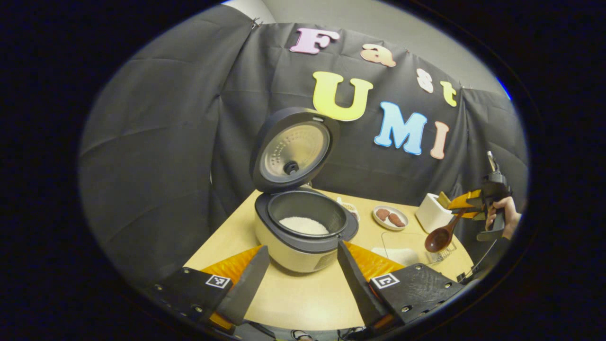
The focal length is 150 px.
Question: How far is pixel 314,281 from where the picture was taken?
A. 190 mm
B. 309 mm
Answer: B

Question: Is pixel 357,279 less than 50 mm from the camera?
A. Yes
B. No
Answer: B

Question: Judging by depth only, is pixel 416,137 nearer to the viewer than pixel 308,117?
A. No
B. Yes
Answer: A

